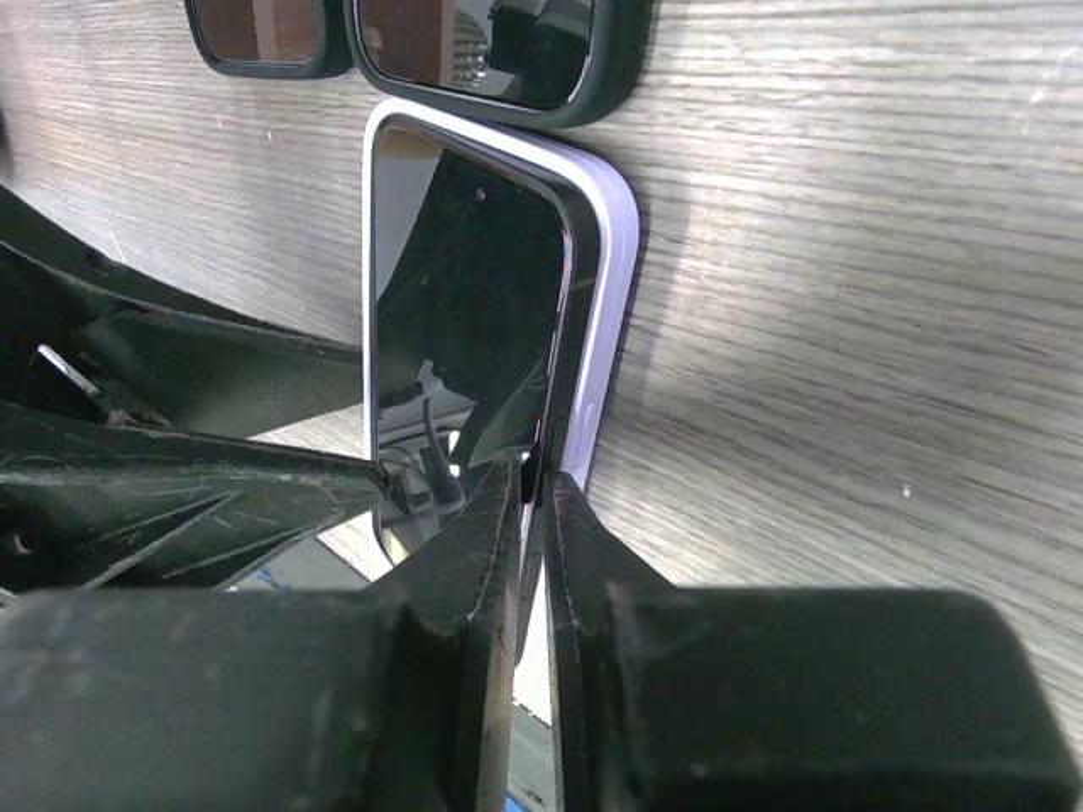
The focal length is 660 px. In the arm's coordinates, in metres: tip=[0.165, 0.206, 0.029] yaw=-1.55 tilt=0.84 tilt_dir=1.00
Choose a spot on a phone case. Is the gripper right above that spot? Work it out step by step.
Phone case: pixel (615, 43)
Where the gripper would land: (531, 485)
Error right in the image ≈ 0.012 m
Error up in the image ≈ 0.088 m
Image right, in the arm's axes = (cos(yaw), sin(yaw)) = (cos(-1.55), sin(-1.55)) = (0.021, -1.000)
Image up, in the arm's axes = (-sin(yaw), cos(yaw)) = (1.000, 0.021)
Move = error right × image right + error up × image up = 0.012 × (0.021, -1.000) + 0.088 × (1.000, 0.021) = (0.088, -0.010) m
Target = tip + move = (0.165, 0.206) + (0.088, -0.010) = (0.253, 0.196) m
Length of the move = √(0.088² + (-0.010)²) = 0.089 m
Lined up (within 0.02 m)? 0.089 ≥ 0.02, so no
